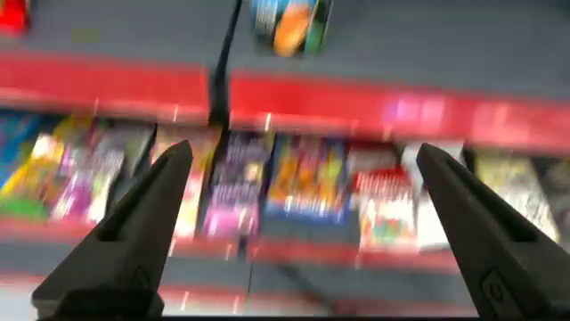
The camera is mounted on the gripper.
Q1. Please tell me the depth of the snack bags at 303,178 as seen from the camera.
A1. 617 millimeters

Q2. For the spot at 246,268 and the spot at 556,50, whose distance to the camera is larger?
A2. The spot at 246,268

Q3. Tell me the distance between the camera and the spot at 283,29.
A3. 241 millimeters

